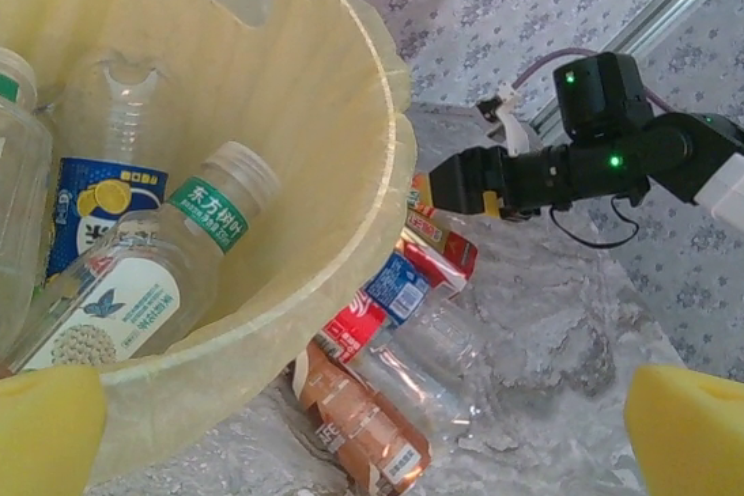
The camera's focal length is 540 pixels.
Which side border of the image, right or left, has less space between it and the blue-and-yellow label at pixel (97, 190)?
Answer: Left
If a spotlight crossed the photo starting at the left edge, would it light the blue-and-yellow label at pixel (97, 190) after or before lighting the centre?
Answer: Before
